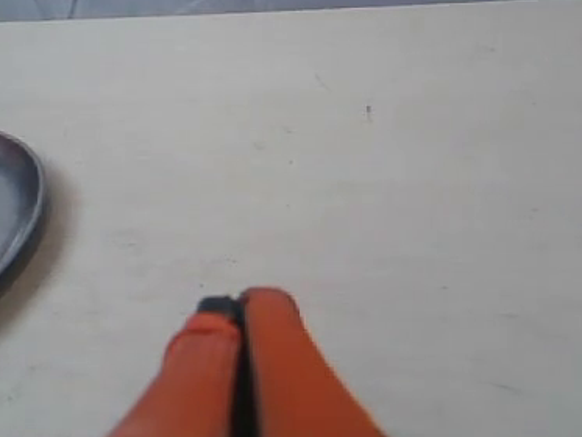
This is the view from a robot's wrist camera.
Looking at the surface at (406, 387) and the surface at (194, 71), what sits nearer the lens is the surface at (406, 387).
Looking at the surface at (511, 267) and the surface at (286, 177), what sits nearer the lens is the surface at (511, 267).
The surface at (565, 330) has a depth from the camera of 359 mm.
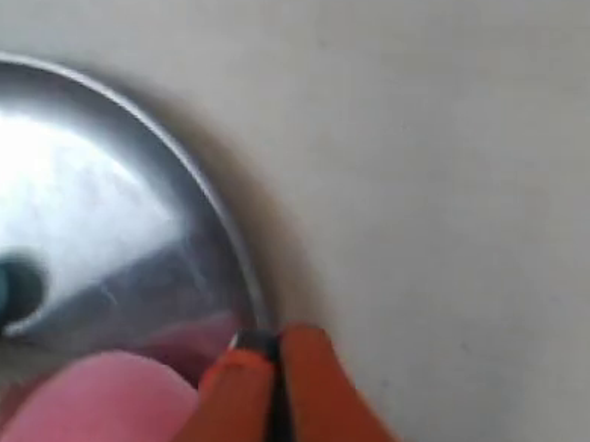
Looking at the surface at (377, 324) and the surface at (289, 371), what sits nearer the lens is the surface at (289, 371).
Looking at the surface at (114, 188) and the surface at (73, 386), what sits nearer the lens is the surface at (73, 386).
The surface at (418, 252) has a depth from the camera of 259 mm.
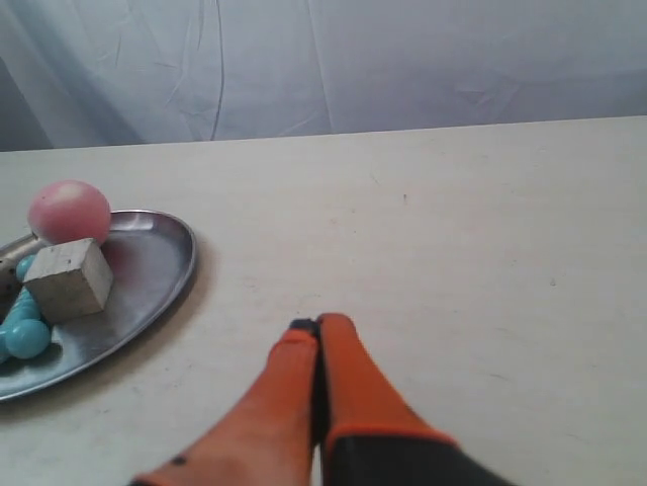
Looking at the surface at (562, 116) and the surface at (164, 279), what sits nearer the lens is the surface at (164, 279).
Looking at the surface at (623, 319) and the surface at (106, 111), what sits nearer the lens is the surface at (623, 319).
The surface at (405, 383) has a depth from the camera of 331 mm.
